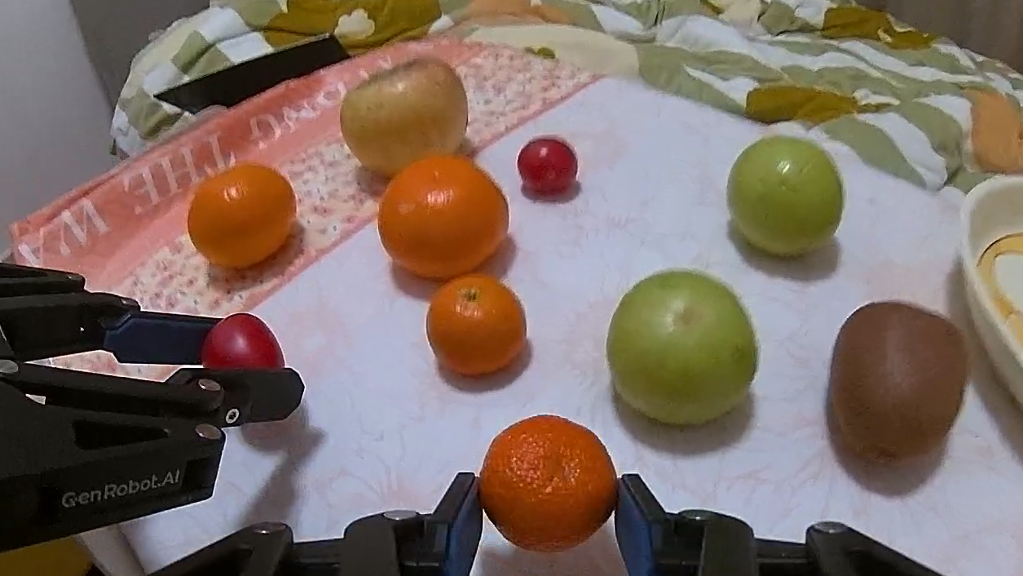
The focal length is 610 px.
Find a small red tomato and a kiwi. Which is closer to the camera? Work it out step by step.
Small red tomato: pixel (546, 163), depth ≈ 29.6 cm
Kiwi: pixel (900, 366), depth ≈ 17.7 cm
Compare the depths: 17.7 < 29.6
Answer: kiwi
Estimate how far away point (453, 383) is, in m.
0.232
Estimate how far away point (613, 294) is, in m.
0.258
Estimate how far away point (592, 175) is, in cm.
32.1
